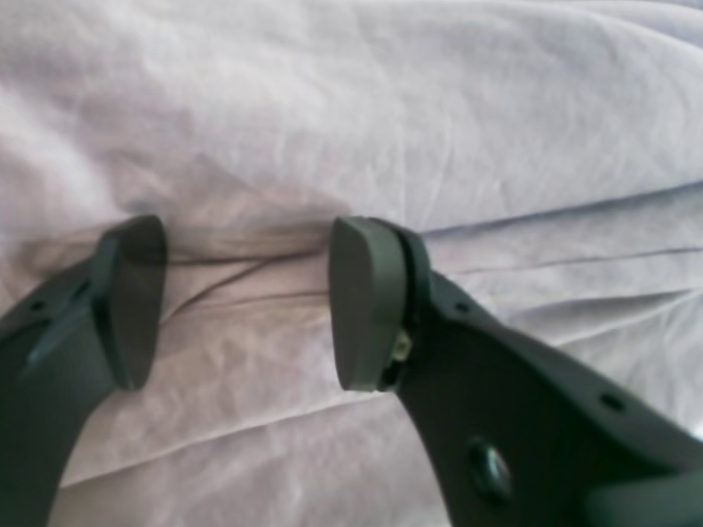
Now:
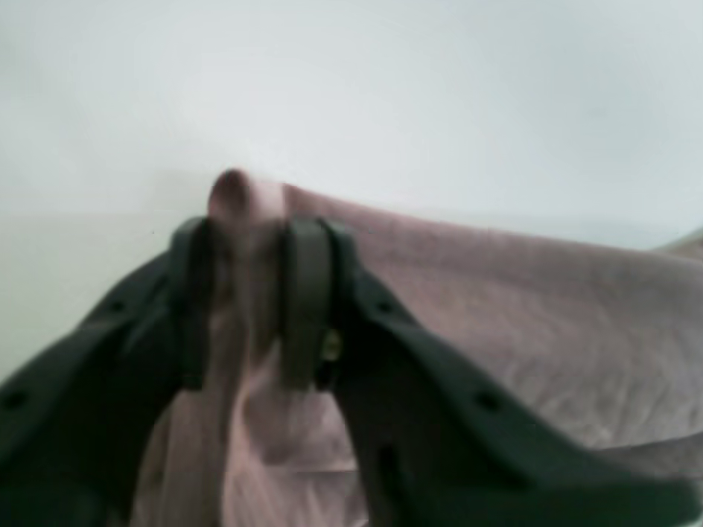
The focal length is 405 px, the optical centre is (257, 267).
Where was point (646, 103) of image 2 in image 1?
out of view
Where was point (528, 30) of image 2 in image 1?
out of view
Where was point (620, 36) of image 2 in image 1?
out of view
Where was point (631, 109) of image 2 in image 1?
out of view
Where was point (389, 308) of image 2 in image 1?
on the gripper
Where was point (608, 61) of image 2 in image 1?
out of view
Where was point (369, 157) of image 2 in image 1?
out of view
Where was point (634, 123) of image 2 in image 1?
out of view
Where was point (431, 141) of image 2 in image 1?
out of view
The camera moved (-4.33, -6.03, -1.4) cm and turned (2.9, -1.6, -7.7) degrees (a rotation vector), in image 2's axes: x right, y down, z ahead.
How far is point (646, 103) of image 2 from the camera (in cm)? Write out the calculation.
Match in image 1: out of view, so can't triangulate
Depth by eye ~ 12.0 cm
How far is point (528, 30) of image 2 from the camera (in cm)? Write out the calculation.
Match in image 1: out of view, so can't triangulate
Depth by eye ~ 11.6 cm
